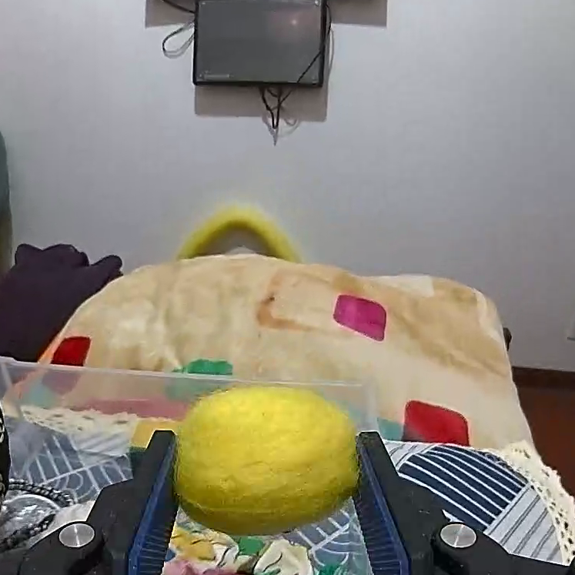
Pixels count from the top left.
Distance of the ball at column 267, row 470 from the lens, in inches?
Roughly 3.7 inches.
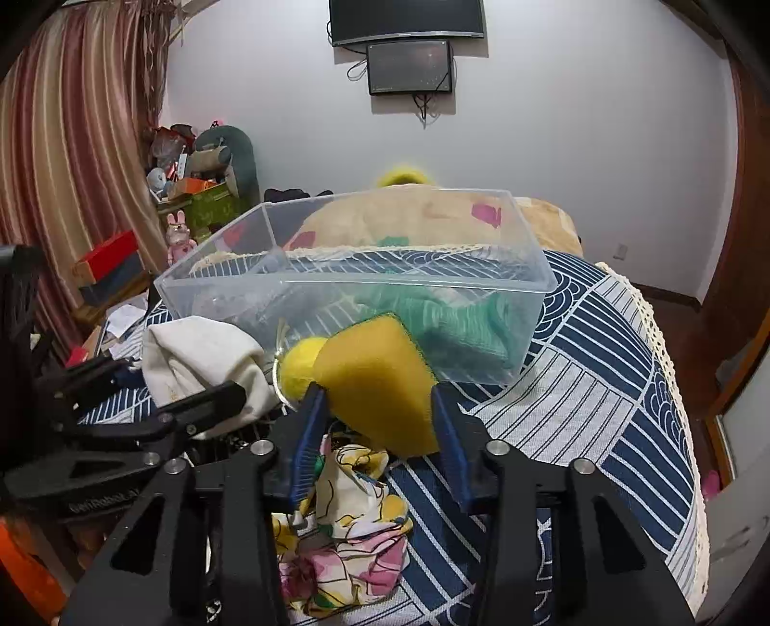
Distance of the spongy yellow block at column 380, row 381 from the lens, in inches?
Roughly 3.9 inches.
